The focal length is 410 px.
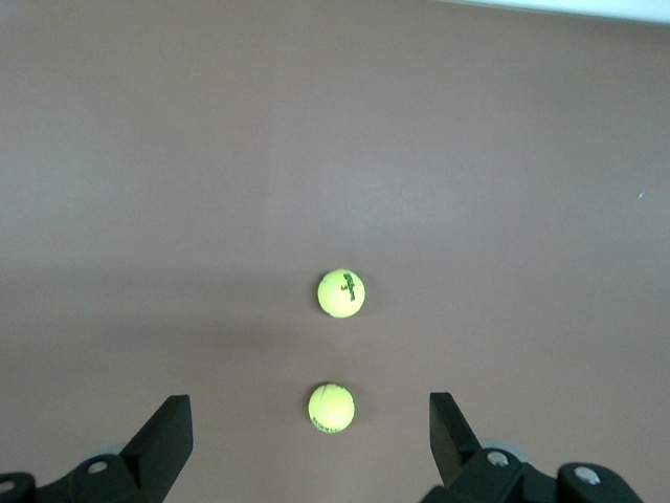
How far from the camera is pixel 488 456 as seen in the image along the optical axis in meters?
0.105

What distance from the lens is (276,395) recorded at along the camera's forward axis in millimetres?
625

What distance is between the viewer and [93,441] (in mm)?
612

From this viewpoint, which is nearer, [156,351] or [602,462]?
[156,351]

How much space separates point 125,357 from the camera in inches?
23.90

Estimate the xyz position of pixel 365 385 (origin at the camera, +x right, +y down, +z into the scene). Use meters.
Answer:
(0.044, 0.206, 0.632)

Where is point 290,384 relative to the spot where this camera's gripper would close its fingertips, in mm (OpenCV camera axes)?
(-62, 142, 462)

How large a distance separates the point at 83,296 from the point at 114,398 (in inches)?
6.40

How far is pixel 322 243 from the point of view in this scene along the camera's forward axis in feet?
2.012

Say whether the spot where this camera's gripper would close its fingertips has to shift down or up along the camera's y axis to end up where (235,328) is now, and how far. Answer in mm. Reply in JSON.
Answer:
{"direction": "down", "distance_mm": 54}

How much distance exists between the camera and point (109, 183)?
58.9 cm

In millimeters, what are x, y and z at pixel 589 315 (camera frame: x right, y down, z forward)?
(404, 100, 643)

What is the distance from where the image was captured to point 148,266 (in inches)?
23.64

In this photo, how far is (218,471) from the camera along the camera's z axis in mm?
627

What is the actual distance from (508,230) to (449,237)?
93 mm

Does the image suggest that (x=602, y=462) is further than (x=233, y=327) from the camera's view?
Yes

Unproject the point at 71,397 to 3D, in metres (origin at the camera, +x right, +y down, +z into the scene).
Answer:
(-0.402, 0.218, 0.606)

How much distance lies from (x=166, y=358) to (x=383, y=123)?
0.483m

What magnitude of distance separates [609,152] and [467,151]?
0.228m

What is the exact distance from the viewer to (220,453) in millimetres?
625

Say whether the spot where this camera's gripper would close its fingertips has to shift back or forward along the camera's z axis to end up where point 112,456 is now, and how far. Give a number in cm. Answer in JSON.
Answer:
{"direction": "back", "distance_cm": 5.7}

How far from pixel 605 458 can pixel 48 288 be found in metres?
0.917

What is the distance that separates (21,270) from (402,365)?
58.7 cm

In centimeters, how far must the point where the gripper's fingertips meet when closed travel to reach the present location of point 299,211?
46.3
